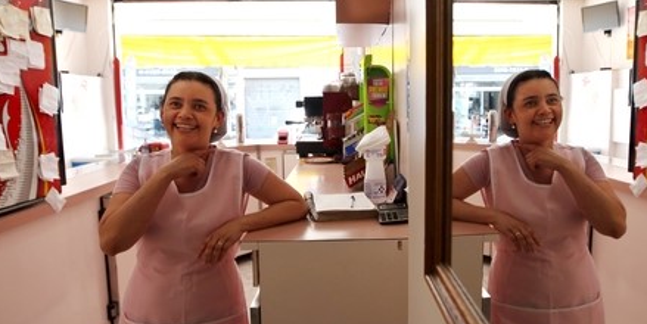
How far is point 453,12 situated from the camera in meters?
0.90

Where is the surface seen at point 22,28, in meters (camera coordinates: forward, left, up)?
(2.19, 1.17, 0.52)

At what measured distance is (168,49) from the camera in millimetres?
5686

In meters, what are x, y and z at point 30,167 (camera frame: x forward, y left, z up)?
(2.24, 1.17, -0.02)

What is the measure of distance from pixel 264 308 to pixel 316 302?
0.16 meters

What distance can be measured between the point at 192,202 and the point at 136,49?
4.47m

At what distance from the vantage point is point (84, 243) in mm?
2624

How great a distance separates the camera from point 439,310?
1001 millimetres

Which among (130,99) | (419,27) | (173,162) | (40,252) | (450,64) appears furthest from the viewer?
(130,99)

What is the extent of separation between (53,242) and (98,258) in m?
0.41

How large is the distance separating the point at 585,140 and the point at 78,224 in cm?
249

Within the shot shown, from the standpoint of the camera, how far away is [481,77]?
85 centimetres

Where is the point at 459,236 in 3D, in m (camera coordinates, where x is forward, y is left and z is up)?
(0.94, -0.25, -0.14)

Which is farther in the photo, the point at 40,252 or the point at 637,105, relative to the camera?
the point at 40,252

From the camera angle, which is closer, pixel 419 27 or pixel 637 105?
pixel 637 105

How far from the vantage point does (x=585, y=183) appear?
1.86 feet

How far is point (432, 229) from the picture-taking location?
106 cm

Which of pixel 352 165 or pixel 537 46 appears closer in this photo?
pixel 537 46

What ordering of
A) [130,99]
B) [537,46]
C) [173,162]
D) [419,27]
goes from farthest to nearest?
[130,99] > [173,162] > [419,27] > [537,46]

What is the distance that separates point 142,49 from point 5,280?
3.89 meters

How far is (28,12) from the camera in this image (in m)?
2.22

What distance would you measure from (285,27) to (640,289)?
5591 mm

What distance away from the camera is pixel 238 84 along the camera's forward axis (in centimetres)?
598
